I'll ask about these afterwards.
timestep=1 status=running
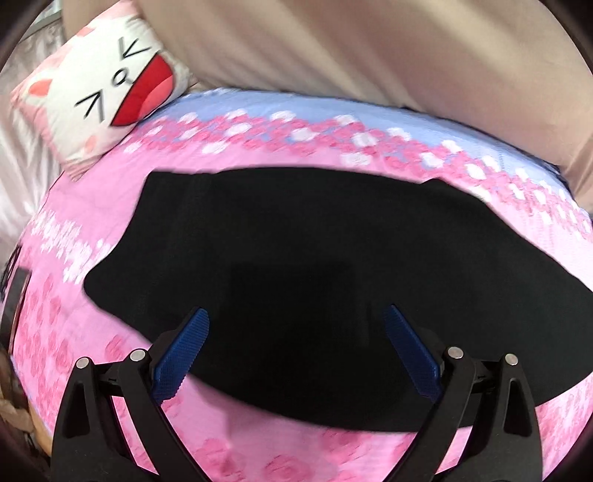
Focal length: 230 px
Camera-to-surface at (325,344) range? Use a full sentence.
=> The range from the camera to the surface at (325,344) is 14.2 centimetres.
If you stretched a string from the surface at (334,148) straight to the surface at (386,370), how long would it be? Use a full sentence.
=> The surface at (386,370) lies at a distance from the surface at (334,148) of about 26.3 centimetres.
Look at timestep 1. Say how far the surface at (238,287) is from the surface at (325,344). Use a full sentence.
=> Measured in 3D, the distance from the surface at (238,287) to the surface at (325,344) is 7.6 centimetres.
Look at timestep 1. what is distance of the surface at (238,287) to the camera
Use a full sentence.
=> Looking through the camera, the surface at (238,287) is about 16.5 centimetres away.
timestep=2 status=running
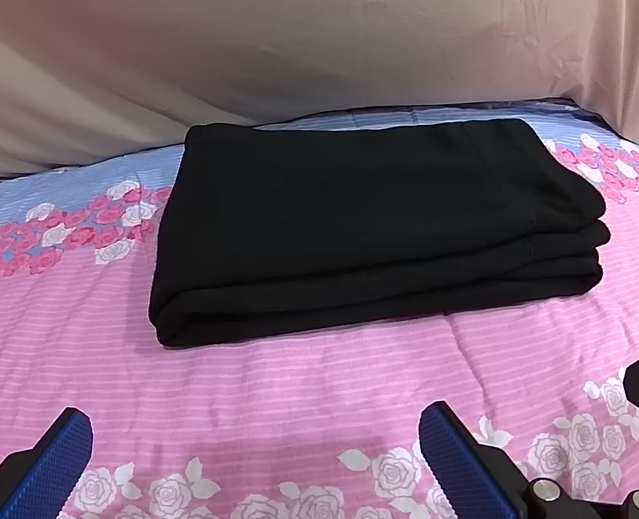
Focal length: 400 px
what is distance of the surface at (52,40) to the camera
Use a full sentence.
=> The camera sees the surface at (52,40) at a depth of 29.5 centimetres.
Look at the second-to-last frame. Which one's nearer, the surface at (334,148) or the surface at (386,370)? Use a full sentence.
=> Between the surface at (334,148) and the surface at (386,370), the one closer to the camera is the surface at (386,370).
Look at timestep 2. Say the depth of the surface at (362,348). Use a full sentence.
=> The distance from the camera to the surface at (362,348) comes out to 22.3 centimetres.
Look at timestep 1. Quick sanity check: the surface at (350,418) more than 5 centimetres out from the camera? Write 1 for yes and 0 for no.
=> 1
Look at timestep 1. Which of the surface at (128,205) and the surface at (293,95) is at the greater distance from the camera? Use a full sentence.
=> Of the surface at (128,205) and the surface at (293,95), the one sitting further away is the surface at (293,95).
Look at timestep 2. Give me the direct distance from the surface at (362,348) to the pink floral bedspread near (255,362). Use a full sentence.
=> Measured in 3D, the distance from the surface at (362,348) to the pink floral bedspread near (255,362) is 6.0 centimetres.
